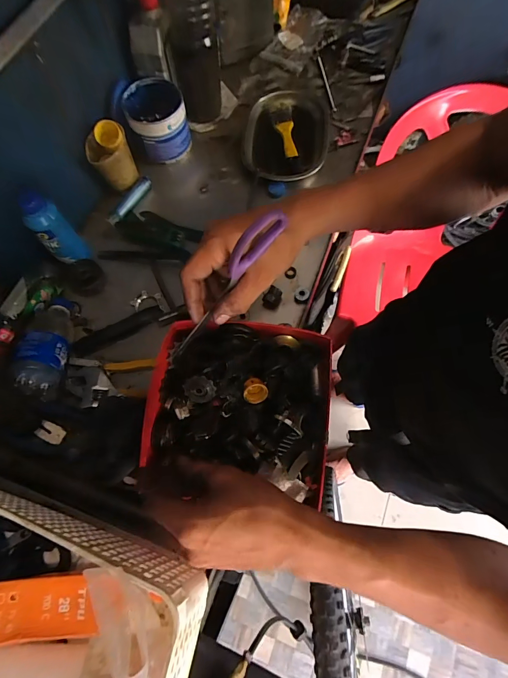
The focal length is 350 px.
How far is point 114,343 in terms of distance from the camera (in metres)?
0.553

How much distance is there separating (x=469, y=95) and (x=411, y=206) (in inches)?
25.82

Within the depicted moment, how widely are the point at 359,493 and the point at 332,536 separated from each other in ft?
3.605

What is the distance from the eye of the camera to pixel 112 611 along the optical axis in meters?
0.245

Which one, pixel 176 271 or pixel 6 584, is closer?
pixel 6 584

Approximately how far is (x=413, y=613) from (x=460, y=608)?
3.5cm

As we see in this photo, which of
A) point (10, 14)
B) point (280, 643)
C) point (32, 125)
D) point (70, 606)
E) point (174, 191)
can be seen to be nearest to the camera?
point (70, 606)

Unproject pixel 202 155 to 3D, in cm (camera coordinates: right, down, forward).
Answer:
(-9.7, -34.9, 66.4)

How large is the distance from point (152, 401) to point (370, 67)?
0.773 meters

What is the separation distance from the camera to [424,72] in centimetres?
101.9

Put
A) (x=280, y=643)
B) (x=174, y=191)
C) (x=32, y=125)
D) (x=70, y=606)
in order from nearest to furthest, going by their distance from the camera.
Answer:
(x=70, y=606)
(x=32, y=125)
(x=174, y=191)
(x=280, y=643)

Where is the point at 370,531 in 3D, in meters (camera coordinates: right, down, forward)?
(0.100, 0.165, 0.300)

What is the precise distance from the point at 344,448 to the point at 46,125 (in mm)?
1230

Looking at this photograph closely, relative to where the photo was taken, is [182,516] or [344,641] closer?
[182,516]

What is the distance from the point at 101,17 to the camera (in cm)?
49.1

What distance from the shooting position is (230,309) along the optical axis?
33.3cm

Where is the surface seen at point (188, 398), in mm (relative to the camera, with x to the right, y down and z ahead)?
(-80, 73, 426)

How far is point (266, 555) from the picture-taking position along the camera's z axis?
268 mm

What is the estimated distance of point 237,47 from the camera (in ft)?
2.345

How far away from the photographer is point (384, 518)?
121.1cm

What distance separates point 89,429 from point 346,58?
2.787ft

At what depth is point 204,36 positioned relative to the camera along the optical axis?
1.832 feet

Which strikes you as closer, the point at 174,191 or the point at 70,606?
the point at 70,606
